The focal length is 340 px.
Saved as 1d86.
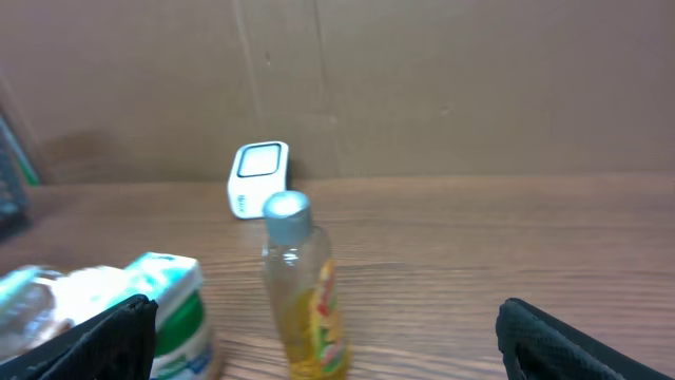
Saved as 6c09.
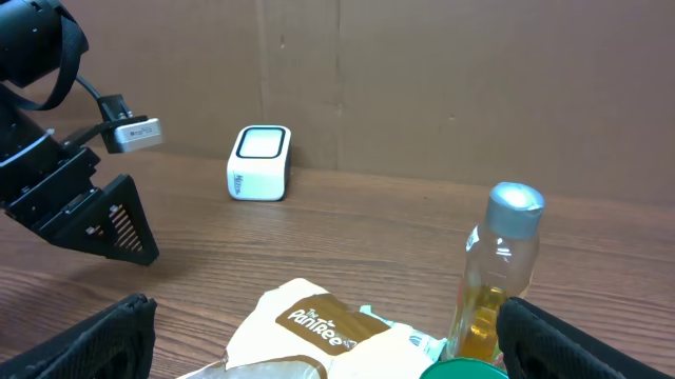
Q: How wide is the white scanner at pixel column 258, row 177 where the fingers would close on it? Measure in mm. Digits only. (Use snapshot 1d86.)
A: 94
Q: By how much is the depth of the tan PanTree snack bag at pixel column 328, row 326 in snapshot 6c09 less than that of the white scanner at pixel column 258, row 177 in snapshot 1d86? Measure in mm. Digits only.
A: 287
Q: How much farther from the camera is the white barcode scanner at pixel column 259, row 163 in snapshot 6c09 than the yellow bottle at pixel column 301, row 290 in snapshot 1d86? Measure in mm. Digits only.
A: 300
